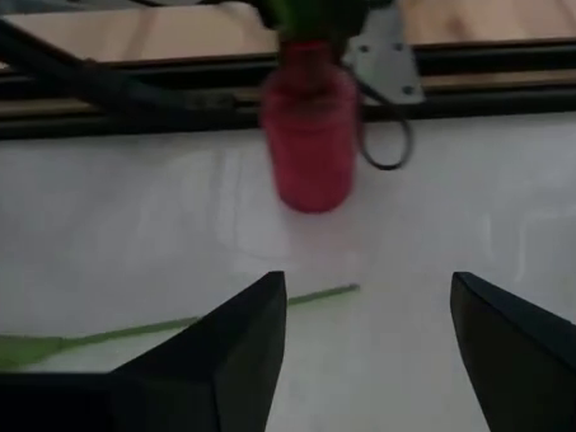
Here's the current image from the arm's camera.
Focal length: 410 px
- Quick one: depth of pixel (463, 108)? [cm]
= 33.4
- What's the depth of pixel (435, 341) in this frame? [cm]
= 24.4
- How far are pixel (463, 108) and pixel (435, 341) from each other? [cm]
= 19.8
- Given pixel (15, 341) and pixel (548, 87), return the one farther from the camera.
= pixel (548, 87)
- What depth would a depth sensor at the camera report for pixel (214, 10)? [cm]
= 44.6
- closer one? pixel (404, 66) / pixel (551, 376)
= pixel (551, 376)
